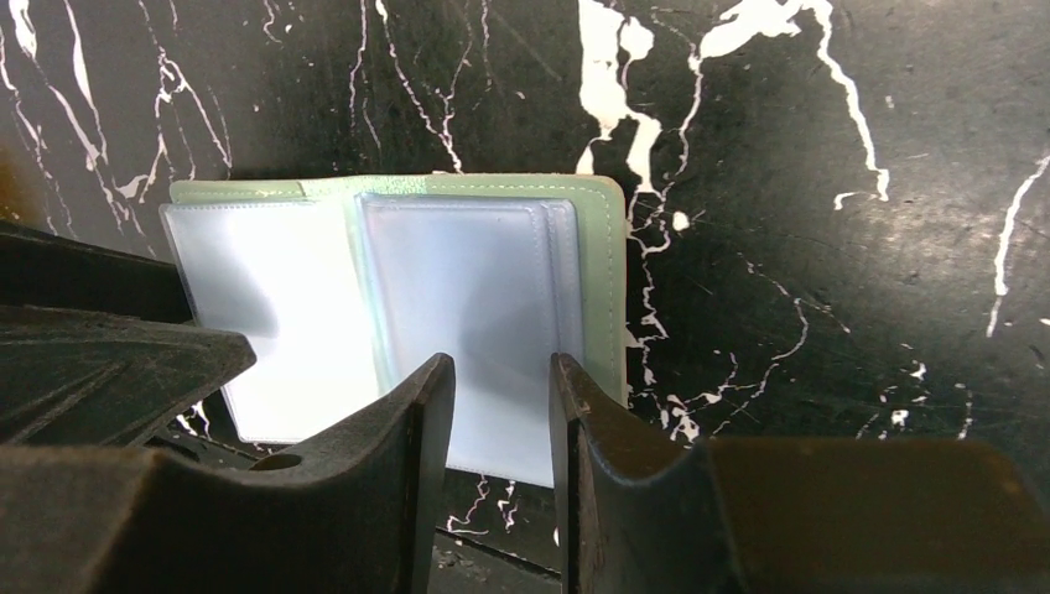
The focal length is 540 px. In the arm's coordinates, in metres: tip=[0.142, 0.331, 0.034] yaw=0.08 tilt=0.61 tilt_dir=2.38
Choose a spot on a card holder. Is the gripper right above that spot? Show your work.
Card holder: pixel (472, 260)
Going straight down, the gripper lands at: (512, 349)
Offset right in the picture: about -0.011 m
Offset up in the picture: about 0.026 m
Picture right, in the arm's axes = (cos(yaw), sin(yaw)) = (cos(0.08), sin(0.08)) = (0.997, 0.080)
Picture up, in the arm's axes = (-sin(yaw), cos(yaw)) = (-0.080, 0.997)
Move = offset right * picture right + offset up * picture up = -0.011 * (0.997, 0.080) + 0.026 * (-0.080, 0.997) = (-0.013, 0.025) m
Goal = tip + move = (0.142, 0.331) + (-0.013, 0.025) = (0.129, 0.356) m
Length of the move = sqrt((-0.013)^2 + 0.025^2) = 0.028 m
Lined up (within 0.02 m)? 0.028 >= 0.02, so no
